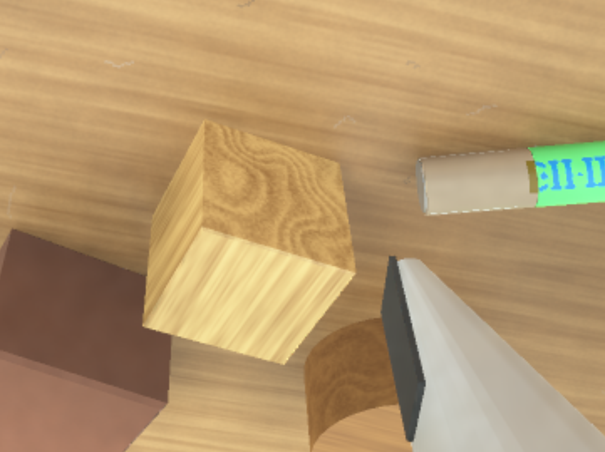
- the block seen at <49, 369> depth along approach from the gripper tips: 2.0 centimetres
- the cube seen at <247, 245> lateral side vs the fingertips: Right
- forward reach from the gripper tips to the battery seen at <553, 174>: 3.7 centimetres
